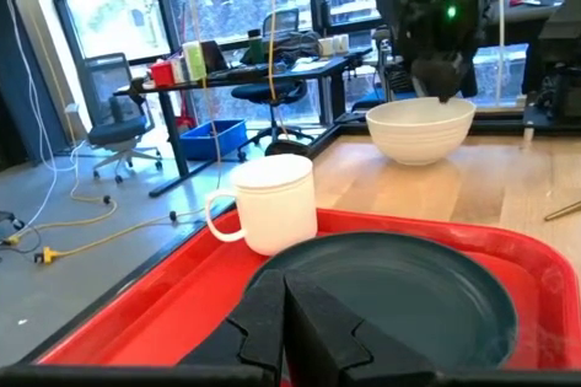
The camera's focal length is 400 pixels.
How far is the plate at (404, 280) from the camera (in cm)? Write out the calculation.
True span ≈ 18.7 cm
Edge pixels: (296, 244), (515, 337)
Span in the image = √((515 − 296)² + (337 − 244)²) = 238 px
Depth = focal length × true span / span in the image = 400 × 18.7 / 238 = 31.4 cm
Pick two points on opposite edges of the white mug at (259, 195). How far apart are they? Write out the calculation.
True span ≈ 10.4 cm
Edge pixels: (256, 160), (264, 254)
Span in the image = √((264 − 256)² + (254 − 160)²) = 94 px
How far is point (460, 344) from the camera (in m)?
0.271
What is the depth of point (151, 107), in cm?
385.2
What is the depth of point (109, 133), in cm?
346.6
